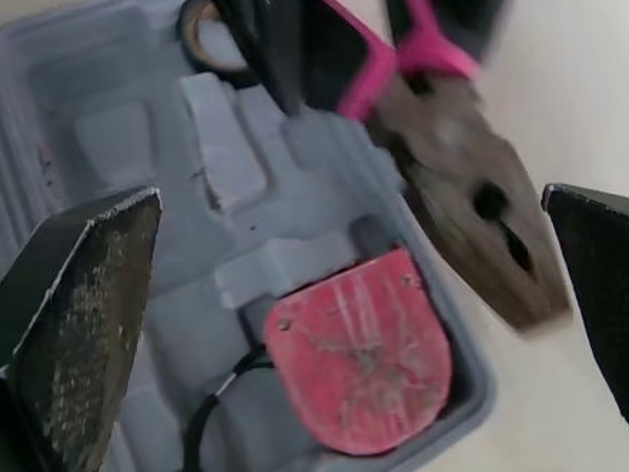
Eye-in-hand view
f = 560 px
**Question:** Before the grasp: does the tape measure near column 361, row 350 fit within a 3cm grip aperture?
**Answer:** no

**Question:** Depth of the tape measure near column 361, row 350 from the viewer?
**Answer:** The distance from the camera to the tape measure near column 361, row 350 is 18.5cm.

